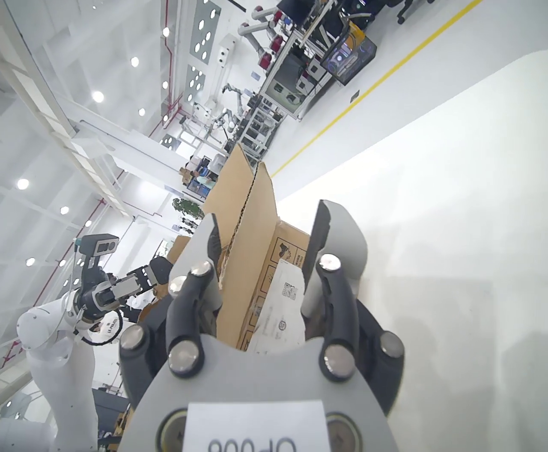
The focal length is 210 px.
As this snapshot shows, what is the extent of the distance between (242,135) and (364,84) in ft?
11.724

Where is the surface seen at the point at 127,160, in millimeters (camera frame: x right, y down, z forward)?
(-3411, -1497, 5153)

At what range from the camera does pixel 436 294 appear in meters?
0.206

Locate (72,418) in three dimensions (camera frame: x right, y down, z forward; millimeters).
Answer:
(-359, 379, 345)

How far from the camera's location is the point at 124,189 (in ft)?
22.170

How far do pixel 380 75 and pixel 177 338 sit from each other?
2517 millimetres

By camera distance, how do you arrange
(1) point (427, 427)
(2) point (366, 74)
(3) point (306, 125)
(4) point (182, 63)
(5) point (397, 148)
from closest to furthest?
1. (1) point (427, 427)
2. (5) point (397, 148)
3. (2) point (366, 74)
4. (3) point (306, 125)
5. (4) point (182, 63)

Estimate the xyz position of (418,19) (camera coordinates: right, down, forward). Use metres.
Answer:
(1.420, -1.815, 1.611)

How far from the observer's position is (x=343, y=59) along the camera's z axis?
2.314 m

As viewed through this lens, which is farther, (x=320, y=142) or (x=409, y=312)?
(x=320, y=142)

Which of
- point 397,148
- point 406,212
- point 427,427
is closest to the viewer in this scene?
point 427,427

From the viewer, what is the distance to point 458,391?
0.152 metres

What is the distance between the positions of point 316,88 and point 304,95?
24.7 centimetres

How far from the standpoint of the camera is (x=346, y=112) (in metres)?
2.132

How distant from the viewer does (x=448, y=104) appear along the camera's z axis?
11.25 inches

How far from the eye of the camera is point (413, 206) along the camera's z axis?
276 mm

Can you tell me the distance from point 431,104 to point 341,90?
1777 millimetres

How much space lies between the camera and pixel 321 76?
9.699ft

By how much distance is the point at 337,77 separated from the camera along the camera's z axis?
249.6 centimetres

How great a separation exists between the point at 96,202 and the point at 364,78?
8.399m

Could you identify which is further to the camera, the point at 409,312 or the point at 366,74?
the point at 366,74

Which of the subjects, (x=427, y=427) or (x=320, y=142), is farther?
(x=320, y=142)

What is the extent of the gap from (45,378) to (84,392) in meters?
0.077
